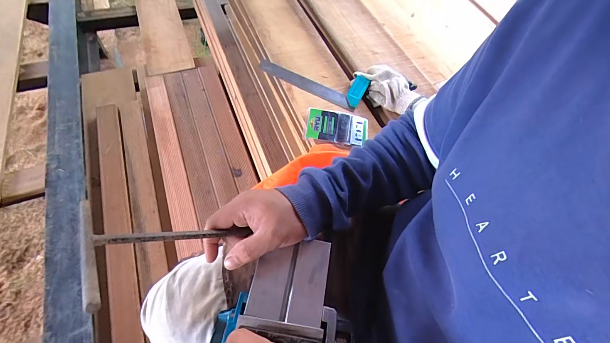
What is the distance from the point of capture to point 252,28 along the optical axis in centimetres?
100.2

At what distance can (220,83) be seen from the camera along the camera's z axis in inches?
48.76

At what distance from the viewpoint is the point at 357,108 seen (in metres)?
0.781

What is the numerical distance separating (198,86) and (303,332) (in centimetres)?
114.4

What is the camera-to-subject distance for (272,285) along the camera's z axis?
30.0 cm

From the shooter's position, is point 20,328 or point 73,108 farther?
point 20,328

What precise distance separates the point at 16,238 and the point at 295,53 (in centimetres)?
197.1

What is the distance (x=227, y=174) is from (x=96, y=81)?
2.622 feet

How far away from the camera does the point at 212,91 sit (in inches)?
47.57

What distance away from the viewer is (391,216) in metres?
0.408

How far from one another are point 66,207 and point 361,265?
2.847 feet

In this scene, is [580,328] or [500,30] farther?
[500,30]

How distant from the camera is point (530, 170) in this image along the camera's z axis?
0.675ft

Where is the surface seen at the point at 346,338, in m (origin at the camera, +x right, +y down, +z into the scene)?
(0.040, 0.162, 0.288)

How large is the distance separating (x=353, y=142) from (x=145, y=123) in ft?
2.698

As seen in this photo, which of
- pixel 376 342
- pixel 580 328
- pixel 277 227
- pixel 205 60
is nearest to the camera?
pixel 580 328

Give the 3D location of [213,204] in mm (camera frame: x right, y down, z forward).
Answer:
(-284, 102, 918)

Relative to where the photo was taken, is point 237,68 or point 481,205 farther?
point 237,68

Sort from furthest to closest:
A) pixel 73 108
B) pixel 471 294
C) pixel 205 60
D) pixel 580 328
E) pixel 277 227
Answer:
1. pixel 205 60
2. pixel 73 108
3. pixel 277 227
4. pixel 471 294
5. pixel 580 328

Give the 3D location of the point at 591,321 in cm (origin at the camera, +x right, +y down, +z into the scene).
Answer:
(15.9, 8.3, 16.5)

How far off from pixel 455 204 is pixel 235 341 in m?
0.214

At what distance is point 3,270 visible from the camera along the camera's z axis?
63.46 inches

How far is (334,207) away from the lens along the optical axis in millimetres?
331
